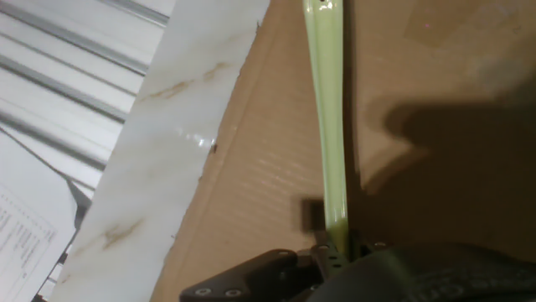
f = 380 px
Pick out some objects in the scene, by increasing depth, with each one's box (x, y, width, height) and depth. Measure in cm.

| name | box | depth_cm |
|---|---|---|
| brown cardboard sheet | [152, 0, 384, 302] | 29.2 |
| white printed paper | [0, 133, 76, 169] | 33.3 |

